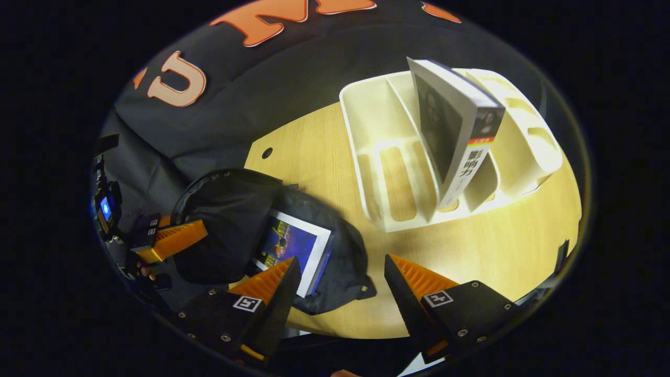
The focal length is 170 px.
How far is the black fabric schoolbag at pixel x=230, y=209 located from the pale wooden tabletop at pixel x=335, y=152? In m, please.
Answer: 0.293 m
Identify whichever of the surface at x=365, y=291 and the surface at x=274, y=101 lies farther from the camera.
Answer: the surface at x=274, y=101
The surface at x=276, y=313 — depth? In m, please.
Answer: 0.070 m
